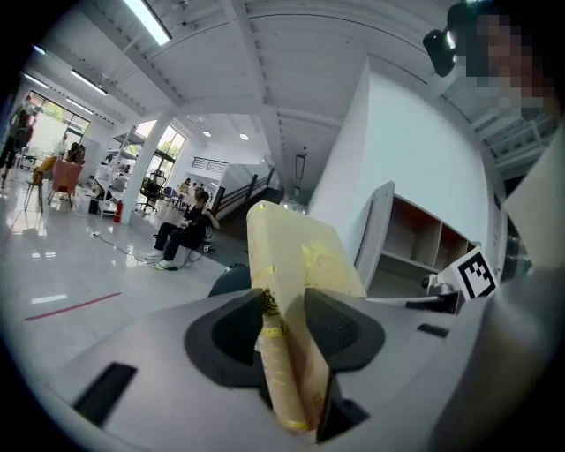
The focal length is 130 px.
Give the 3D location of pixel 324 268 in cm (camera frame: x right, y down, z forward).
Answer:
(4.3, 4.4, 13.2)

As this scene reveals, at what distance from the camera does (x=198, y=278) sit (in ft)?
4.823

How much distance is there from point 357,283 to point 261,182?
20.774ft

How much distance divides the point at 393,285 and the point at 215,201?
3.866 metres

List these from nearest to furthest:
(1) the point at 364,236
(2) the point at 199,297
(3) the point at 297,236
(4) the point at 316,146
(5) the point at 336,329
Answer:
(5) the point at 336,329, (3) the point at 297,236, (1) the point at 364,236, (2) the point at 199,297, (4) the point at 316,146

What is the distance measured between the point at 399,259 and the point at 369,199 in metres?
0.273

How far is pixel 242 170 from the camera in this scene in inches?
166.72

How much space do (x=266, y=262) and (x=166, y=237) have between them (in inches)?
77.82

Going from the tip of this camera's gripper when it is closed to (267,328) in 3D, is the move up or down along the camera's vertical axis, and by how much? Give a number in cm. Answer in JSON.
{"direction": "down", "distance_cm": 2.8}

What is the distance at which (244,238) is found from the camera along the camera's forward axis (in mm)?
3507

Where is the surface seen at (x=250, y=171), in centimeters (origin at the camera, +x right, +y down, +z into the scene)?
(-125.4, -207.7, 474.7)

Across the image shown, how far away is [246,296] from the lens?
3.14 inches

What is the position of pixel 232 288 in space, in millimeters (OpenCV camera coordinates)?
(-223, 272, 533)

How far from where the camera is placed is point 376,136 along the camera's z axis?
517 millimetres

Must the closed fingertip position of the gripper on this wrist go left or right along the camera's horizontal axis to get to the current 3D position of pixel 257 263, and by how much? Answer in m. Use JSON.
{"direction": "left", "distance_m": 0.031}

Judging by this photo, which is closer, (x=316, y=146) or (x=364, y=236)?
(x=364, y=236)

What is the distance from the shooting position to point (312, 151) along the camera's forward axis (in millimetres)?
2621

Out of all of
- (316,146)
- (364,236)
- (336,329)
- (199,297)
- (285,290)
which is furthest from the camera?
(316,146)

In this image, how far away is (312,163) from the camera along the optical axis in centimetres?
306.0

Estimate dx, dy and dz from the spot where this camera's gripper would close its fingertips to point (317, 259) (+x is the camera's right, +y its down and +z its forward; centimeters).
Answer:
(2.7, -1.9, 2.2)

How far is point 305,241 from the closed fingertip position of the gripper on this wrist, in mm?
49

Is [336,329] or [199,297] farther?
[199,297]

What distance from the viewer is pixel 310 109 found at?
146.9 centimetres

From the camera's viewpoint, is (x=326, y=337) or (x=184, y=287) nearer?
(x=326, y=337)

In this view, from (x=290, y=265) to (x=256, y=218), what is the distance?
0.188ft

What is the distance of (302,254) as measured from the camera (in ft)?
0.416

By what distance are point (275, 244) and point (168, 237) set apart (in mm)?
1977
